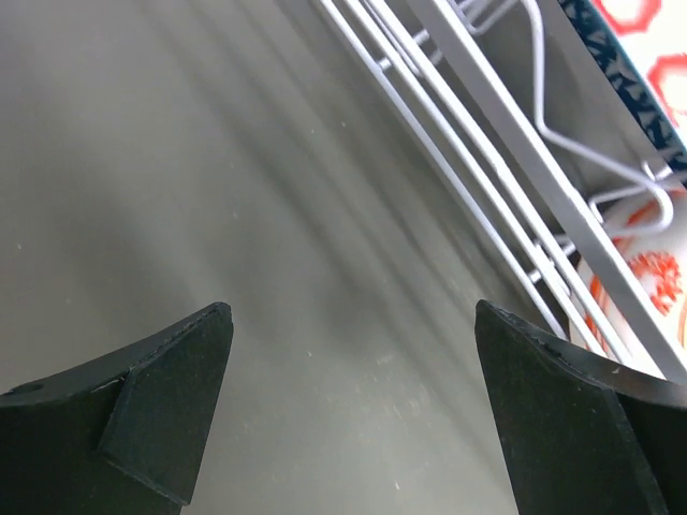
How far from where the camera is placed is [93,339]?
0.617 feet

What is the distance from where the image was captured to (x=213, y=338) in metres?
0.13

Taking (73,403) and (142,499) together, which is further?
(142,499)

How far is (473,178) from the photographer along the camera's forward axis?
0.20m

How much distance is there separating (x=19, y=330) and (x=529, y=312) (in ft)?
0.78

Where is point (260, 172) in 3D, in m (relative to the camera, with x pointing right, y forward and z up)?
(-0.040, 0.191, 0.039)

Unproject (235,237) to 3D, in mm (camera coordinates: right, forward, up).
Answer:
(-52, 191, 9)

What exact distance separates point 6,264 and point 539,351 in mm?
214

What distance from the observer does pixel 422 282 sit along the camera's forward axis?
7.88 inches

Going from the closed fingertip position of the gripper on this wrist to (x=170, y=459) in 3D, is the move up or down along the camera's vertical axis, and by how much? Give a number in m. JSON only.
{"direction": "down", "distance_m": 0.030}

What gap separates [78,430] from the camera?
0.222 ft

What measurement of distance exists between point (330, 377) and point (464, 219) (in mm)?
99

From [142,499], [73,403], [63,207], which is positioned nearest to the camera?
[73,403]

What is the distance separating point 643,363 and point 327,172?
0.478 ft

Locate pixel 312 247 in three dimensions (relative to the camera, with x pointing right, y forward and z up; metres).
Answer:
(-0.017, 0.195, 0.005)

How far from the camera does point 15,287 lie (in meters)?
0.18

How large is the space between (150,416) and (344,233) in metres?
0.12

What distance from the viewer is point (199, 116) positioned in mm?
187

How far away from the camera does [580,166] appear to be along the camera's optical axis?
199 mm

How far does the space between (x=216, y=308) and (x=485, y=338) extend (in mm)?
89

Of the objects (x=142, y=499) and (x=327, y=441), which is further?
(x=327, y=441)

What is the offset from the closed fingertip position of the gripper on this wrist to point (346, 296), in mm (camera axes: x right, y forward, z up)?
(-2, 48, 1)

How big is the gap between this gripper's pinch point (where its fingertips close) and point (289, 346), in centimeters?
5.9

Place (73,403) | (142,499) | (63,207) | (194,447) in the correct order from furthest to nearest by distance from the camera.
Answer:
(63,207) → (194,447) → (142,499) → (73,403)

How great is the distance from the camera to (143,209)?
7.36 inches

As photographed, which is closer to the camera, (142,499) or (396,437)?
(142,499)

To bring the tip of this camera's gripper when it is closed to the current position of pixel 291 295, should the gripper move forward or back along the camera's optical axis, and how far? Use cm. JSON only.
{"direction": "forward", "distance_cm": 4.6}
